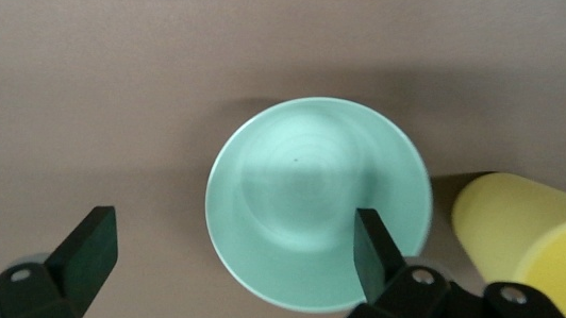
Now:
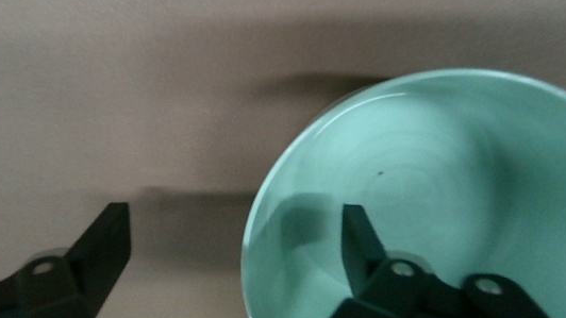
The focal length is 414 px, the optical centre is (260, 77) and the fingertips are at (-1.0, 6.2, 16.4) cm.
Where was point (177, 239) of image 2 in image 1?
[164, 198]
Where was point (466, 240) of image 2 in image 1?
[349, 205]
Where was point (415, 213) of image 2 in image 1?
[318, 186]
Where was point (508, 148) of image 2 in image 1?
[369, 145]
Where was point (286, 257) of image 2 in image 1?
[234, 210]
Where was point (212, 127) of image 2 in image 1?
[192, 129]
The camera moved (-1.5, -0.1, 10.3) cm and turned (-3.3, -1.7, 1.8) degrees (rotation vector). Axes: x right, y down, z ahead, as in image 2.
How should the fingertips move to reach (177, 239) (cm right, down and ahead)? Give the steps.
In image 1: (164, 198)
Lens distortion: small
With the camera's turn undone = (164, 198) rotated by (3.3, 1.7, -1.8) degrees = (182, 175)
Shift in y = 175 − 239 = -64 px
Pixels from centre = 175 − 77 = 98 px
Depth = (focal length × move down − pixels from centre × move ahead) ÷ shift = (414 × (-0.1) − 98 × 10.3) ÷ (-64) = (-41.4 − 1009.4) ÷ (-64) = -1050.8 ÷ (-64) = 16.4 cm
Right of the camera = (x − centre x) × depth ÷ focal length = (177 − 260) × 16.4 ÷ 414 = -3.3 cm
Down from the camera = (y − centre y) × depth ÷ focal length = (239 − 77) × 16.4 ÷ 414 = 6.4 cm
From the fingertips = (right, down, depth) − fingertips = (-3.3, 6.4, 16.4) − (-1.0, 6.2, 16.4) = (-2.3, 0.2, 0.0) cm
Would closing now pinch that exact spot? maybe
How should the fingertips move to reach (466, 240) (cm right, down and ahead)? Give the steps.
In image 1: (349, 205)
Lens distortion: small
With the camera's turn undone = (349, 205) rotated by (3.3, 1.7, -1.8) degrees = (364, 177)
Shift in x = 364 − 466 = -102 px
Pixels from centre = 364 − 260 = 104 px
Depth = (focal length × move right − pixels from centre × move ahead) ÷ shift = (414 × (-1.5) − 104 × 10.3) ÷ (-102) = (-621 − 1071.2) ÷ (-102) = -1692.2 ÷ (-102) = 16.6 cm
Right of the camera = (x − centre x) × depth ÷ focal length = (466 − 260) × 16.6 ÷ 414 = 8.3 cm
Down from the camera = (y − centre y) × depth ÷ focal length = (240 − 77) × 16.6 ÷ 414 = 6.5 cm
From the fingertips = (right, down, depth) − fingertips = (8.3, 6.5, 16.6) − (-1.0, 6.2, 16.4) = (9.3, 0.3, 0.2) cm
Would closing now pinch that exact spot? no
